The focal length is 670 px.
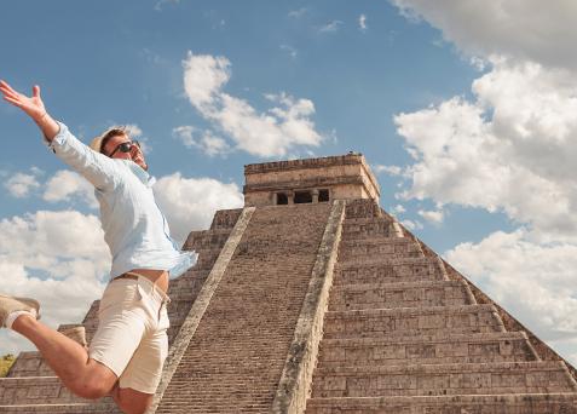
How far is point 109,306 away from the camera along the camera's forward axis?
4.28m

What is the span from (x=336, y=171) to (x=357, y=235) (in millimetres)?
5570

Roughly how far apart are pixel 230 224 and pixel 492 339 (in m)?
13.9

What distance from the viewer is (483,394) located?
1787 cm

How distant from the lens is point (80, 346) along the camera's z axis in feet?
13.1

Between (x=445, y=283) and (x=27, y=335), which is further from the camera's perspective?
(x=445, y=283)

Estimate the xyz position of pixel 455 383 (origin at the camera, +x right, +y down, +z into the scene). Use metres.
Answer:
(4.57, 4.82, 18.36)

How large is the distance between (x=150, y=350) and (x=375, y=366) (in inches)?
624

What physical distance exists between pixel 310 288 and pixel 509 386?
23.8ft

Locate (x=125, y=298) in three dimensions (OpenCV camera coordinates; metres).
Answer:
(-1.03, 0.57, 4.25)

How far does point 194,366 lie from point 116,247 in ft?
54.2

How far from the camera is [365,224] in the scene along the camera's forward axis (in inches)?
1067

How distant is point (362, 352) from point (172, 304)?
789cm

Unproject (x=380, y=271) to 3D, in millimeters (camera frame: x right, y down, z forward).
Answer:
(3244, 2283, 23617)

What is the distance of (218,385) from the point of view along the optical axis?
1902 centimetres

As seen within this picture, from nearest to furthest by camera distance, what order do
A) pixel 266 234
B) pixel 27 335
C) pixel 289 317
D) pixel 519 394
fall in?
pixel 27 335, pixel 519 394, pixel 289 317, pixel 266 234

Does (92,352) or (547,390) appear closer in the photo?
(92,352)

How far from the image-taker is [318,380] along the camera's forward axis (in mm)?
19521

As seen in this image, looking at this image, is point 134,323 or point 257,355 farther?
point 257,355

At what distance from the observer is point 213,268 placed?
1009 inches

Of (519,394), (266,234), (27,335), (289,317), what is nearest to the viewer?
(27,335)

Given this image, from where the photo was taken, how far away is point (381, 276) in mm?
23464

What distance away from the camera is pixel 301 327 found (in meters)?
20.5
